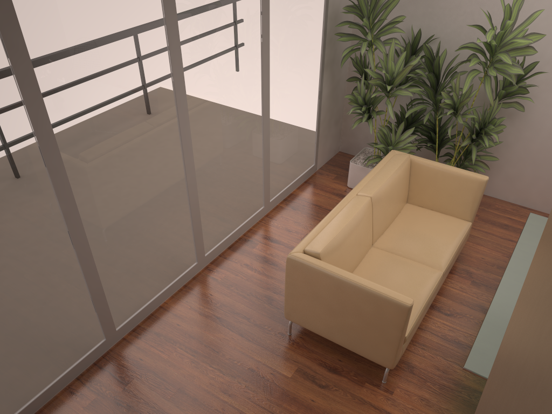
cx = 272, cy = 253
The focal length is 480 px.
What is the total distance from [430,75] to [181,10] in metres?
2.33

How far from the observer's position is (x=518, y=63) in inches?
163

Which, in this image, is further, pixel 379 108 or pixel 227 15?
pixel 379 108

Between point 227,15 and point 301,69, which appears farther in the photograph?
point 301,69

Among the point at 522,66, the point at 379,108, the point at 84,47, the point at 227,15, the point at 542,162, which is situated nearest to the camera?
the point at 84,47

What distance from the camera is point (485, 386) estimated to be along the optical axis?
0.24m

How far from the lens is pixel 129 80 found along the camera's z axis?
280 cm

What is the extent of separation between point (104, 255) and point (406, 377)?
224 cm

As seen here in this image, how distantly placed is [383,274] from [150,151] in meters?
1.88

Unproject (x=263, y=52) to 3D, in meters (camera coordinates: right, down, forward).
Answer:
(-0.07, -1.61, 3.81)

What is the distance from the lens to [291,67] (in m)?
4.25

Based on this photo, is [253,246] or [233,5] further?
[253,246]

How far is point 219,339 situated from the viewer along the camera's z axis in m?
3.62

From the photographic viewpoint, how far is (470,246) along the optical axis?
449 cm

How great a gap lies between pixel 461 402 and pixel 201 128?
2654 millimetres

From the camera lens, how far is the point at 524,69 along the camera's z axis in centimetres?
407

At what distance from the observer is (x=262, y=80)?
3946mm

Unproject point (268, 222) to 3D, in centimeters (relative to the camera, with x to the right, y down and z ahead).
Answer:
(-4, -30, 476)

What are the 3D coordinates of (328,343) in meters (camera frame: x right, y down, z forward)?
(0.42, 0.68, 3.60)

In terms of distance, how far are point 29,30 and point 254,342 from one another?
2416 millimetres

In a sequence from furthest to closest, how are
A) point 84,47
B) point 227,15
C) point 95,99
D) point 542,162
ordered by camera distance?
1. point 542,162
2. point 227,15
3. point 95,99
4. point 84,47

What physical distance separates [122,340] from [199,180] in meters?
1.36

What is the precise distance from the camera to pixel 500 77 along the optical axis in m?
4.46
